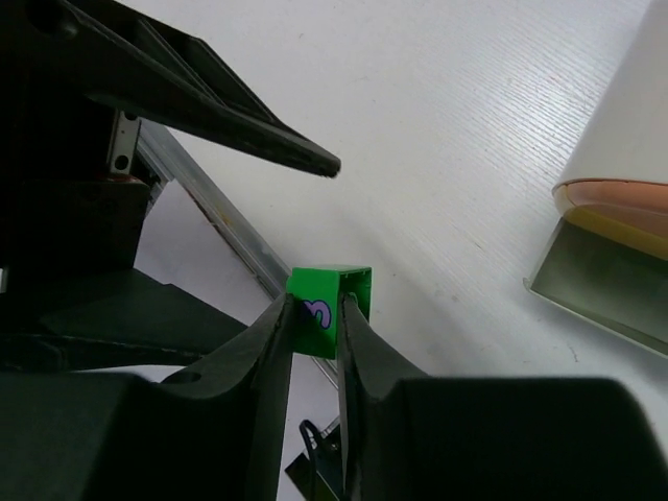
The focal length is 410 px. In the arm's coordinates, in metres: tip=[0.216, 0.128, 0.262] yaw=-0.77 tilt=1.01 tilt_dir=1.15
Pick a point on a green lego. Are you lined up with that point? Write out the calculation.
Green lego: pixel (318, 287)
Where the gripper would land, going straight down: (355, 296)
Offset right in the image ≈ 0.003 m
Offset up in the image ≈ 0.006 m
Image right, in the arm's axes = (cos(yaw), sin(yaw)) = (cos(-0.77), sin(-0.77)) = (0.718, -0.696)
Image up, in the arm's axes = (-sin(yaw), cos(yaw)) = (0.696, 0.718)
Move = offset right × image right + offset up × image up = 0.003 × (0.718, -0.696) + 0.006 × (0.696, 0.718) = (0.006, 0.002) m
Goal = tip + move = (0.216, 0.128) + (0.006, 0.002) = (0.222, 0.130) m
Distance to move = √(0.006² + 0.002²) = 0.006 m
Lined up (within 0.02 m)? 0.006 < 0.02, so yes
